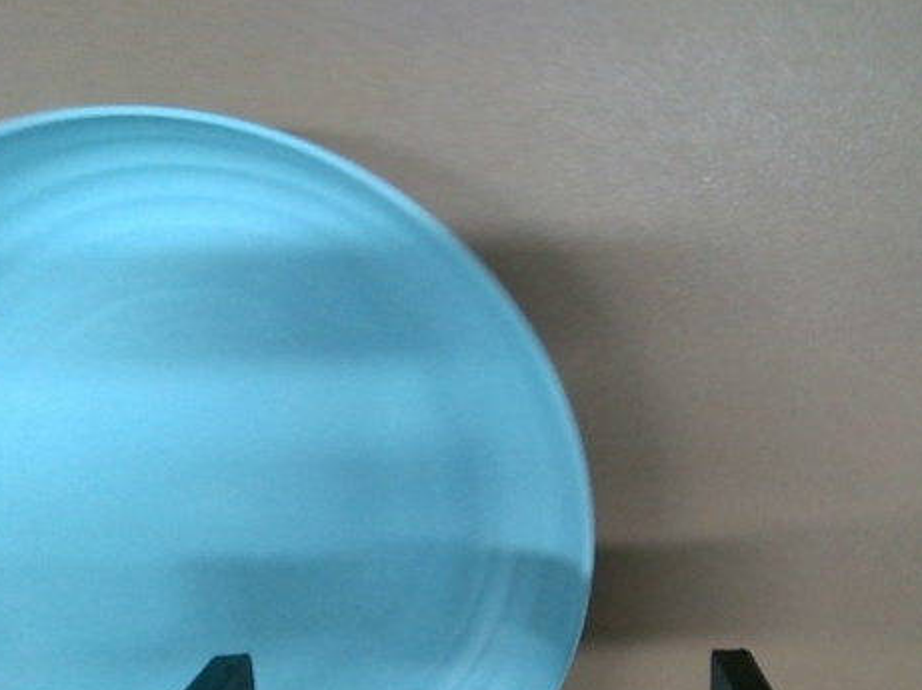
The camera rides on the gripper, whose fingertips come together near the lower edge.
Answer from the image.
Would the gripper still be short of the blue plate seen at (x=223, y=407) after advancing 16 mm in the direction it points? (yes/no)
Yes
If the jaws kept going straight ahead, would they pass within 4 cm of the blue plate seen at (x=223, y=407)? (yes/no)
No
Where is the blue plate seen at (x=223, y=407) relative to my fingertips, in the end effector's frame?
68 mm left, 49 mm up, 37 mm forward
